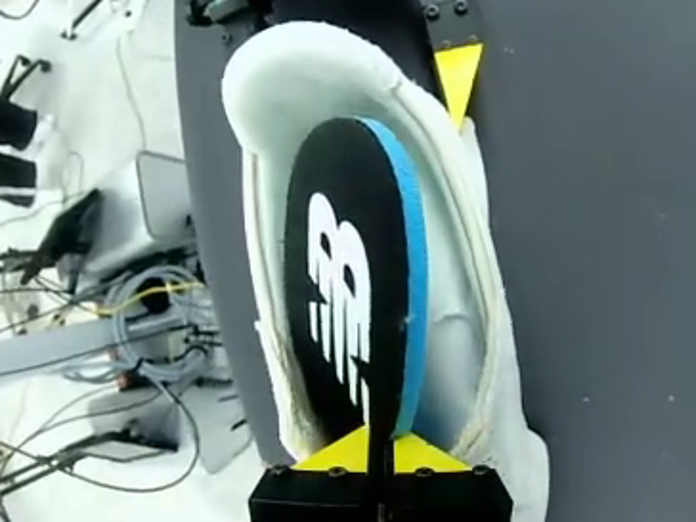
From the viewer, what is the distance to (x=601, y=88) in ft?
0.538

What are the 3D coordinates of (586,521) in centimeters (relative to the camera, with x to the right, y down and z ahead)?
(13.8, 15.4, 17.2)

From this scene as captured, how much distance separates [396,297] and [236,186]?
0.549 feet

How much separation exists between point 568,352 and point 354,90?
15.9cm

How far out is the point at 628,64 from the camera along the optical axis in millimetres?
157

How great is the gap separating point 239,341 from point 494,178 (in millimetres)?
171

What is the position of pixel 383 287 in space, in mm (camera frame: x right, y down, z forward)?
(8, 6, 97)

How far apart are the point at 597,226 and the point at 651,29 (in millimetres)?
124

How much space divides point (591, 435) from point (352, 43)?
21.2 centimetres

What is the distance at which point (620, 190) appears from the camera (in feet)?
0.541

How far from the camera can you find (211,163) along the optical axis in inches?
9.38

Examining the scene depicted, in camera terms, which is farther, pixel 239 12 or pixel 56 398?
pixel 56 398

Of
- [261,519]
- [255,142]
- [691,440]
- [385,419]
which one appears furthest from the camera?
[691,440]

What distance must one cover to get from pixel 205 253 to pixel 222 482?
1.261 metres

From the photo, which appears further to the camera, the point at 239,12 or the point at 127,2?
the point at 127,2

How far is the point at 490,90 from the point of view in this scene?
0.602 feet

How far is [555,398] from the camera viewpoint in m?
0.180

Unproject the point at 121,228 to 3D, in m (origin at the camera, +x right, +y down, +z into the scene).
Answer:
(-0.536, -0.083, 0.850)

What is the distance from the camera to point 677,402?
15.5 cm

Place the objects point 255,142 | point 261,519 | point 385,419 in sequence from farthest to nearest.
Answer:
point 255,142, point 385,419, point 261,519

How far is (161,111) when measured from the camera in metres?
1.215

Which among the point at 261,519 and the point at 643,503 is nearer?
the point at 261,519

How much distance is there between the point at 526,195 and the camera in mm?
181
